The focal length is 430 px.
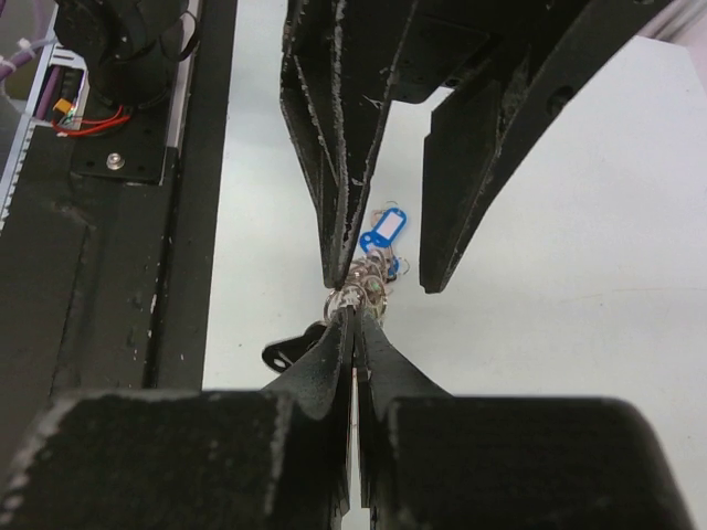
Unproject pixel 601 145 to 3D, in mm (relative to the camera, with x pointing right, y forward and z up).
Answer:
(317, 559, 160)

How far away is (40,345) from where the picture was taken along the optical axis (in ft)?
1.03

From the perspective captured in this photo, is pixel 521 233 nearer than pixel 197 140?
No

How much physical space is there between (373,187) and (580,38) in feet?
1.11

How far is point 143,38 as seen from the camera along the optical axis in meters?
0.32

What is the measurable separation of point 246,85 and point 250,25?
3.44 inches

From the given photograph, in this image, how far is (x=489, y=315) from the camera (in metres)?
0.42

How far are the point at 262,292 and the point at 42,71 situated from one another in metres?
0.29

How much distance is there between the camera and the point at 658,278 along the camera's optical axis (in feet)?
1.64

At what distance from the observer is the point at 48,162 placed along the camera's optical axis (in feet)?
1.19

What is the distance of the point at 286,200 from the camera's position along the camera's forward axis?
416 millimetres

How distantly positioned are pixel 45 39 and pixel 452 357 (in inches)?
19.28

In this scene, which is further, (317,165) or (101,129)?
(101,129)

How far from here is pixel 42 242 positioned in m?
0.34

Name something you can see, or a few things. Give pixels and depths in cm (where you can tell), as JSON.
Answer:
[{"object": "black-tagged key", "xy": [285, 351]}, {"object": "blue-tagged key", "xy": [381, 234], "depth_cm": 41.8}]

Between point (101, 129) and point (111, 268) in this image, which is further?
point (101, 129)

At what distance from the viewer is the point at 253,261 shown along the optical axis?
387mm

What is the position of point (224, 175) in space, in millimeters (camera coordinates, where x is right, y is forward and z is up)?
(-128, 412, 88)
